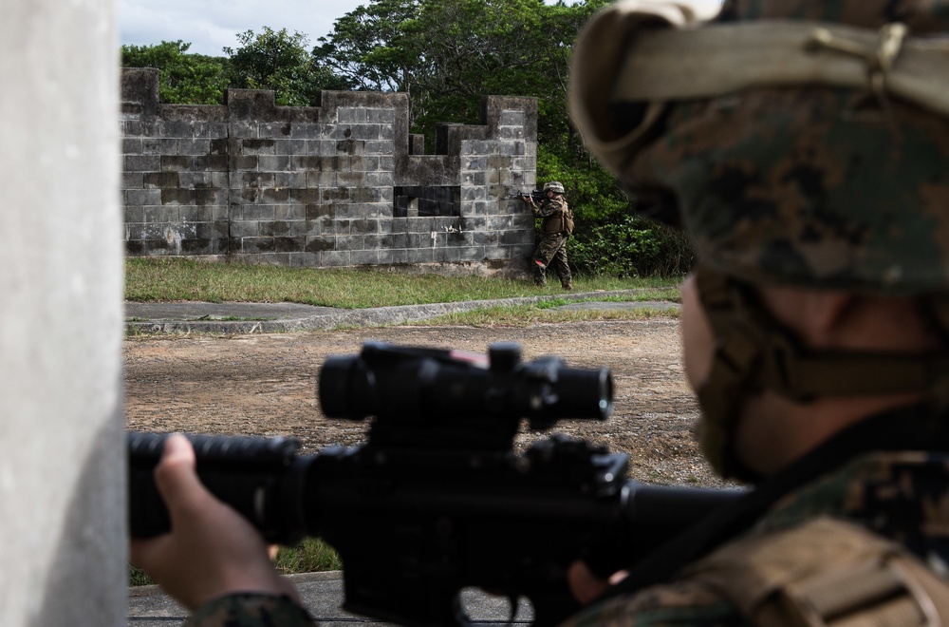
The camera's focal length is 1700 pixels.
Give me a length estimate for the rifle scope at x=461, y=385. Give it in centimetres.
14.8

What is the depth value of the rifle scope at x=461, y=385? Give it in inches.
34.1

